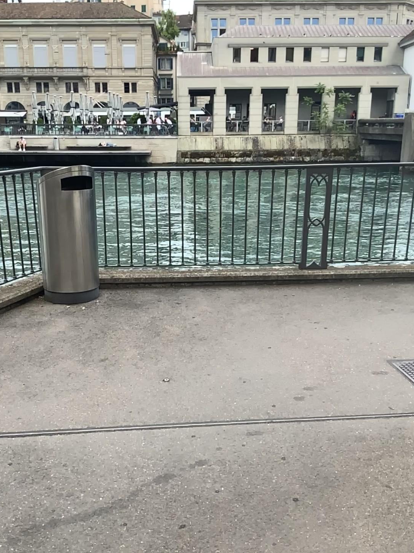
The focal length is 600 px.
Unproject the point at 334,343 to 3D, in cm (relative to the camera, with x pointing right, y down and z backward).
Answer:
(89, 47, -426)

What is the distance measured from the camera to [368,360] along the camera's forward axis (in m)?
3.95

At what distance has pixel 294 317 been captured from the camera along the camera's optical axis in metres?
4.81

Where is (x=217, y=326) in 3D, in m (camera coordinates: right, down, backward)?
(0.08, 0.38, -4.65)

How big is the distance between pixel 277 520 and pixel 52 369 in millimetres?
1994

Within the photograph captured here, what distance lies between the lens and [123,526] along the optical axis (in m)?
2.35

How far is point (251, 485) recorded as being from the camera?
8.48 feet

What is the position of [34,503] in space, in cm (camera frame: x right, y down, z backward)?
(-73, 96, -249)

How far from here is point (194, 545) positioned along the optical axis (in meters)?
2.23

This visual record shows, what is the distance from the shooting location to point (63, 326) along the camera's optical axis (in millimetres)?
4658

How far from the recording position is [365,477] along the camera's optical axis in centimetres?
263

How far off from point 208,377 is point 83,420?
0.88m

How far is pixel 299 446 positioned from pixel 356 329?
1804mm

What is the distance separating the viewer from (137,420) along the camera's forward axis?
318 centimetres

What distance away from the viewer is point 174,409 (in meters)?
3.31
